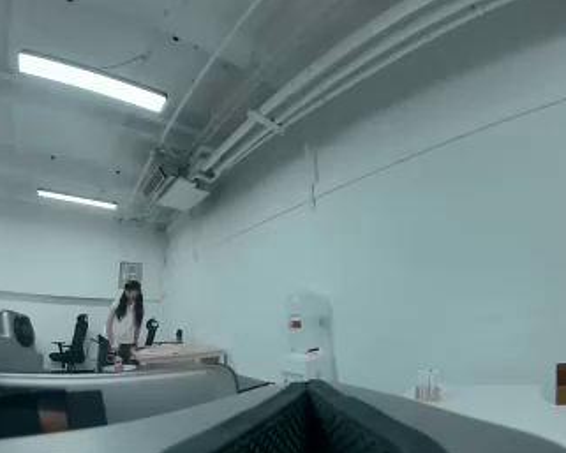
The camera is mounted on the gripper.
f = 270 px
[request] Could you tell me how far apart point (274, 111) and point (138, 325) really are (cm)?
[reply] 278.0 centimetres.
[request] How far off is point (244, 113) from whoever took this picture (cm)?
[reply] 300.4 centimetres.
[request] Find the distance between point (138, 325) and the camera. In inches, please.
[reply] 113.6 inches.
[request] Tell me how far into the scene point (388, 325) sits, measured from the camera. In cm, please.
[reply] 156.1 centimetres.
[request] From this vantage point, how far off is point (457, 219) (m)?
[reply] 1.349 metres.
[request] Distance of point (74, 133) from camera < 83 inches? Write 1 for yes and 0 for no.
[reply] 0
